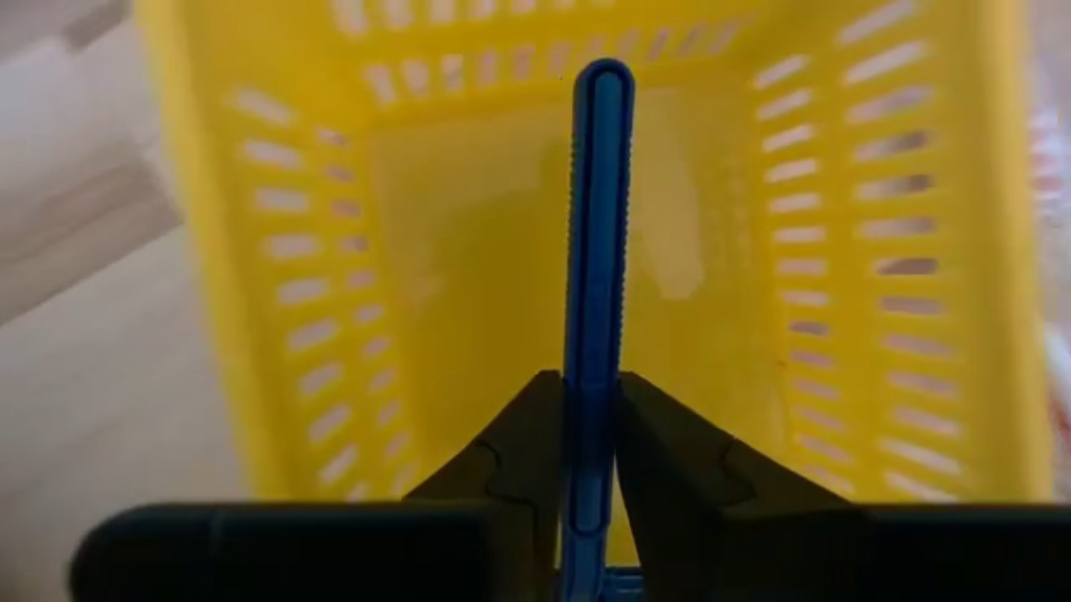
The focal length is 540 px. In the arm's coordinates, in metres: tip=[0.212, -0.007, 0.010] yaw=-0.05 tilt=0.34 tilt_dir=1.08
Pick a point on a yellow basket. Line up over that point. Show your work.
Yellow basket: pixel (504, 251)
Where the gripper would land: (590, 400)
Error right in the picture ≈ -0.016 m
Error up in the picture ≈ 0.031 m
Picture right, in the arm's axes = (cos(yaw), sin(yaw)) = (cos(-0.05), sin(-0.05)) = (0.999, -0.050)
Picture up, in the arm's axes = (-sin(yaw), cos(yaw)) = (0.050, 0.999)
Move = error right * picture right + error up * picture up = -0.016 * (0.999, -0.050) + 0.031 * (0.050, 0.999) = (-0.014, 0.032) m
Target = tip + move = (0.212, -0.007) + (-0.014, 0.032) = (0.198, 0.025) m
Length of the move = sqrt((-0.014)^2 + 0.032^2) = 0.035 m
Lined up already (within 0.02 m)? 0.035 >= 0.02, so no
